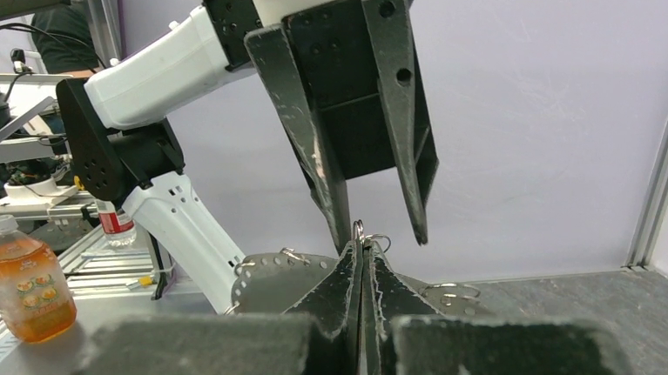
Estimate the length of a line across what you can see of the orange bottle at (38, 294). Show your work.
Real size: about 16.1 cm
Endpoints: (38, 240), (38, 341)
Apparent size = 341 - 240 = 101 px
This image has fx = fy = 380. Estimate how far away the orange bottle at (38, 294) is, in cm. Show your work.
Depth = focal length * real size / apparent size = 380 * 16.1 / 101 = 60.6 cm
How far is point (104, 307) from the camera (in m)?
0.679
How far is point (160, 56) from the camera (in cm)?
32.9
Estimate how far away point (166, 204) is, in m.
0.409
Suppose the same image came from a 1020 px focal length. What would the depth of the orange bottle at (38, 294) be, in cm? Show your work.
Depth = focal length * real size / apparent size = 1020 * 16.1 / 101 = 162.6 cm
